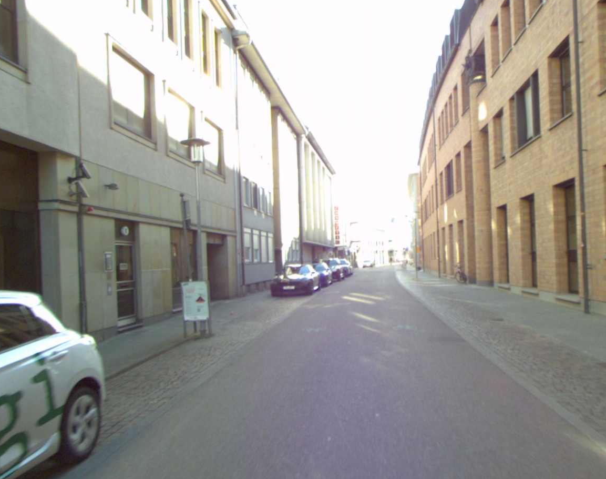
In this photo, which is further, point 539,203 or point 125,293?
point 539,203

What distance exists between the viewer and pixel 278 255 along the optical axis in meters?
31.2

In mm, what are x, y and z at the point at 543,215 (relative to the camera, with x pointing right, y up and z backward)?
(7399, 717, -13958)

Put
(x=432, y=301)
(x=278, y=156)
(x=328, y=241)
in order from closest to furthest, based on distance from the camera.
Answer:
(x=432, y=301) < (x=278, y=156) < (x=328, y=241)

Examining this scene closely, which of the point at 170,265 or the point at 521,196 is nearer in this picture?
the point at 170,265

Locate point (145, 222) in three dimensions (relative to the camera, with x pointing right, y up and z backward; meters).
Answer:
(-4.10, 0.44, -13.32)

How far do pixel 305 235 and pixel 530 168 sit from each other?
80.4 ft

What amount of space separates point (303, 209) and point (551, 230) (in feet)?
85.5

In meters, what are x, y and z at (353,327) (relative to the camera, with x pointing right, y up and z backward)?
(1.27, -2.08, -11.16)

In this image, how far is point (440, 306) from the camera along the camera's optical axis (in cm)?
1517

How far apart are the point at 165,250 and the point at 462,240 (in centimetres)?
1788

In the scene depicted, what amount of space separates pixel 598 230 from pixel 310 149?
33.1m

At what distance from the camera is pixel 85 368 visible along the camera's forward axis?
428 centimetres

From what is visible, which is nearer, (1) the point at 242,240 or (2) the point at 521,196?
(2) the point at 521,196

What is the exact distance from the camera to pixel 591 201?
10904mm

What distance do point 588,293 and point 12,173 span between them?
12660mm

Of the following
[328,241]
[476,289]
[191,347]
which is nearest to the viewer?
[191,347]

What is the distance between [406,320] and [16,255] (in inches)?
341

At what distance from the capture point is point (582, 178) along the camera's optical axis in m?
11.0

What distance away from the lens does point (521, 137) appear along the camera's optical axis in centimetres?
1635

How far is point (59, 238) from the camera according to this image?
32.8 ft

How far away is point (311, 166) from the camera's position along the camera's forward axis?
4219 cm

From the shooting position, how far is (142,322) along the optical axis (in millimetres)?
12985
